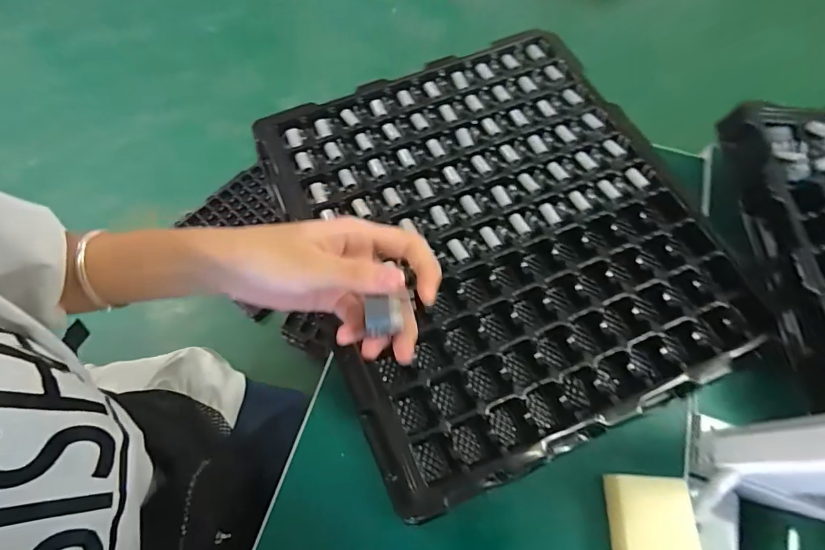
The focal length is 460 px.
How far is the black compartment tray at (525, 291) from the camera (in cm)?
43.1
